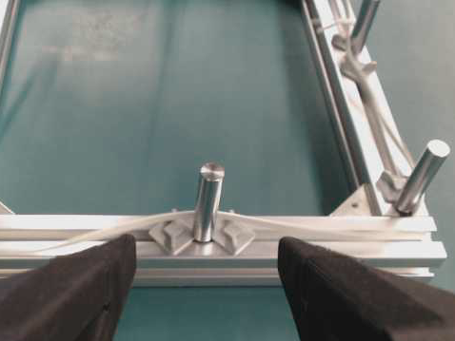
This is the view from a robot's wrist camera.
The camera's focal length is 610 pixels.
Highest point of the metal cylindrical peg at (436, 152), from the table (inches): 3
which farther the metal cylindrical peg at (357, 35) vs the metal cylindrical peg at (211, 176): metal cylindrical peg at (357, 35)
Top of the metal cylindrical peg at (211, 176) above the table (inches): 3
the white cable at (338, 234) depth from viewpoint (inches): 14
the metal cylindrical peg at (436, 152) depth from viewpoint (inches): 13
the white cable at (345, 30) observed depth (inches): 19
